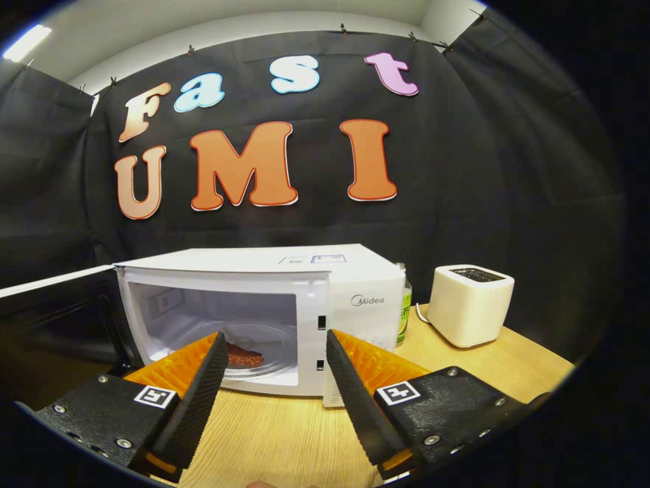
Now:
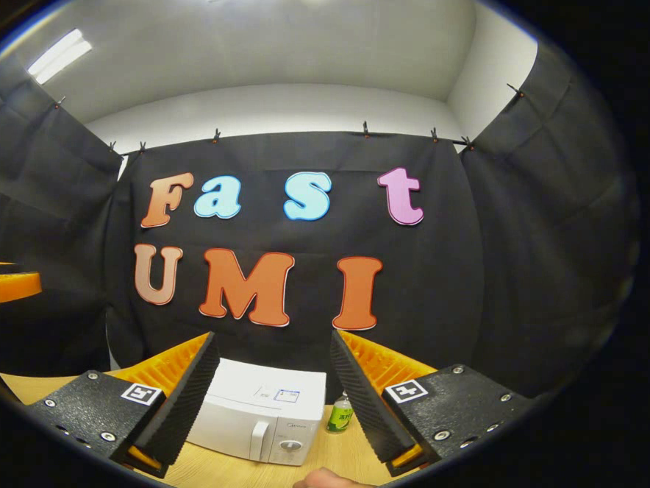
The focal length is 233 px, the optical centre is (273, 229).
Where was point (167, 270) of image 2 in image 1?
[151, 174]
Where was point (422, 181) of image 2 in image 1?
[409, 64]
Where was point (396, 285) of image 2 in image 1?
[408, 151]
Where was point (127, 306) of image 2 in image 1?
[116, 238]
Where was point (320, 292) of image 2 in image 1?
[327, 158]
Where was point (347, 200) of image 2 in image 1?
[337, 75]
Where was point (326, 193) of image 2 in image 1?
[313, 69]
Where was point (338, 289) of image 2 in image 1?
[346, 153]
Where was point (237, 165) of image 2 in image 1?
[215, 63]
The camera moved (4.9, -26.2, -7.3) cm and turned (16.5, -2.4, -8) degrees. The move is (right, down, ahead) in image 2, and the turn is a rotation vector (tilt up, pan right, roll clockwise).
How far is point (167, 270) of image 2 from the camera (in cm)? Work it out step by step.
In image 1: (151, 174)
Lens distortion: too large to triangulate
Estimated depth: about 90.8 cm
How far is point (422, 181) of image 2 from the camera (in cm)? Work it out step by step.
In image 1: (409, 64)
Lens distortion: too large to triangulate
Estimated depth: about 81.5 cm
